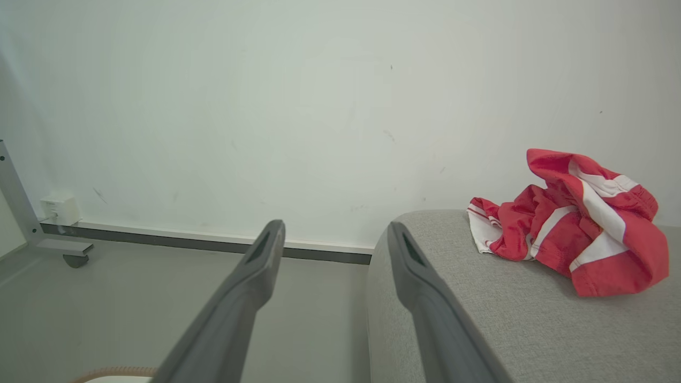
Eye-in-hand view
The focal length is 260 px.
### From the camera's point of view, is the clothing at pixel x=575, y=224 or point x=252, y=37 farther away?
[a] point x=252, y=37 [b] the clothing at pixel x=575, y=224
a

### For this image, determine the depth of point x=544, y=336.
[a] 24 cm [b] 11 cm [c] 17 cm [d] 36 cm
a

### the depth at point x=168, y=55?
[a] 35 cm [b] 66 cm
b

